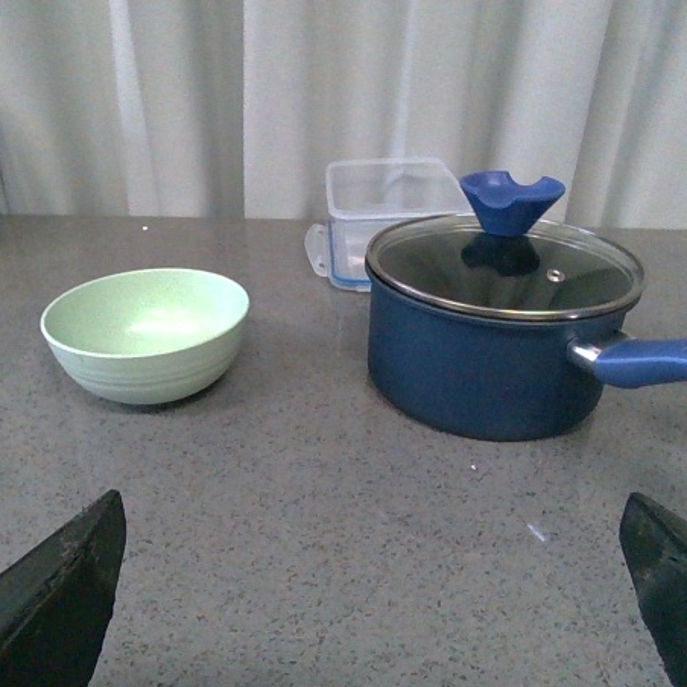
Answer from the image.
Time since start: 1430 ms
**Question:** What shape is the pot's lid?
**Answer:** Round

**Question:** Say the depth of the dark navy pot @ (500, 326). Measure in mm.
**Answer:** About 321mm from the camera.

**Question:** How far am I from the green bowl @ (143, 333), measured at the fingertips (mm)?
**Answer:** I estimate 385mm.

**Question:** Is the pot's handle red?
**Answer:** No, it's blue.

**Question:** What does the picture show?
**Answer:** A pale green bowl, a clear plastic container and a blue pot with a glass lid sit on a grey speckled surface in front of a white curtain, with dark gripper fingers at the edges.

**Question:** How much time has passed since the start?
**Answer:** 1430 ms

